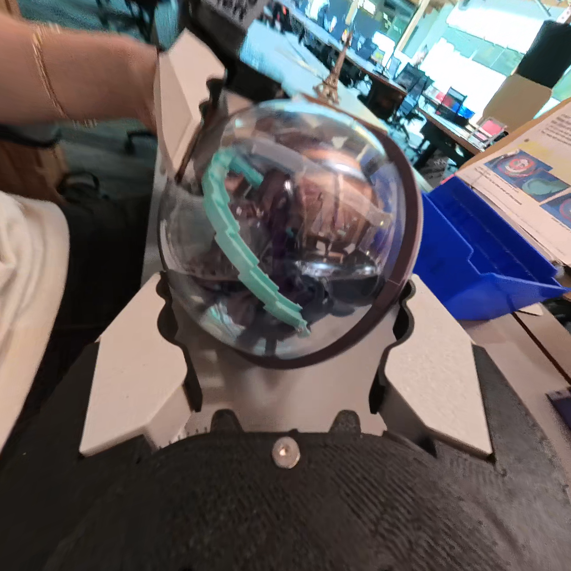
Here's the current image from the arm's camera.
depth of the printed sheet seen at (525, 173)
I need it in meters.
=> 0.414 m
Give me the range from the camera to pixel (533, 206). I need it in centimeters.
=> 38.8 cm
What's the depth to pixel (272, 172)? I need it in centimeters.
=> 10.4 cm
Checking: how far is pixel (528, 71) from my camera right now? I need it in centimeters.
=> 142.1 cm
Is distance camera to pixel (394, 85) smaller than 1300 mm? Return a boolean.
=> false
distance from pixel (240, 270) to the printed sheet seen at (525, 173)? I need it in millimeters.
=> 568 mm
